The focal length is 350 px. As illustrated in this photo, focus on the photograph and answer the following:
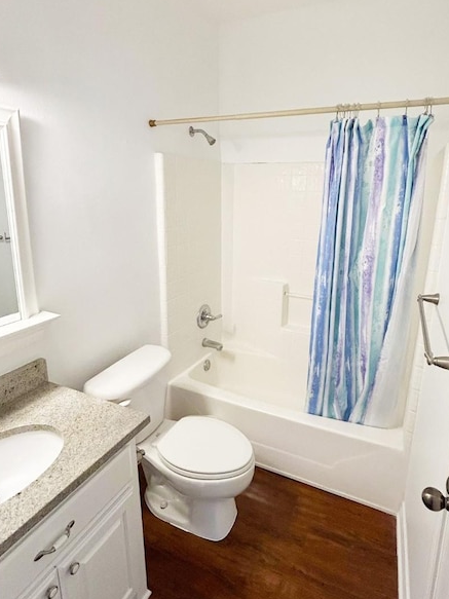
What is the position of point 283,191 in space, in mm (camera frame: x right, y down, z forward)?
(386, -712, 2201)

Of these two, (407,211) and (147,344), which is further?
(147,344)

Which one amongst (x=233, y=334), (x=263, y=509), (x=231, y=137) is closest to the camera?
(x=263, y=509)

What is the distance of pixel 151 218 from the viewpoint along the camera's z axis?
1827mm

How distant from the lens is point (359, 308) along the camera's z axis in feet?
6.00

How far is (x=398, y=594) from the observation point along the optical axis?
145cm

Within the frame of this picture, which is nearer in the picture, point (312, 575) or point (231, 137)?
point (312, 575)

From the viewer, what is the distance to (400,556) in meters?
1.56

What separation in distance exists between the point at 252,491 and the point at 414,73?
93.3 inches

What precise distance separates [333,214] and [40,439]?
1.56m

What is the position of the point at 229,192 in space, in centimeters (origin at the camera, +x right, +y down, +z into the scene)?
(4, -75, 235)

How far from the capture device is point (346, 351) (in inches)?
75.2

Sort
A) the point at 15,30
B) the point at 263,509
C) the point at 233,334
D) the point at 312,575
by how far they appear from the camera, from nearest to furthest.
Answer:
the point at 15,30
the point at 312,575
the point at 263,509
the point at 233,334

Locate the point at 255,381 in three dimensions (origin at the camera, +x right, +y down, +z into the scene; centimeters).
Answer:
(23, 57, 257)

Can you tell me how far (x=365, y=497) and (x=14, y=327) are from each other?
5.85ft

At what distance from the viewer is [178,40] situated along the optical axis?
176 centimetres

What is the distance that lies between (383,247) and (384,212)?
173mm

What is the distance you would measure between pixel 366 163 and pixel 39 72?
1.43 m

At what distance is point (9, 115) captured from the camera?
3.70 ft

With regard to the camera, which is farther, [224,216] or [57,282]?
[224,216]

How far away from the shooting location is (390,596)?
1.44m

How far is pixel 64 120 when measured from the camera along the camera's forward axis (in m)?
1.31

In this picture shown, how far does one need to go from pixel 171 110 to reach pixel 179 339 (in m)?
1.30
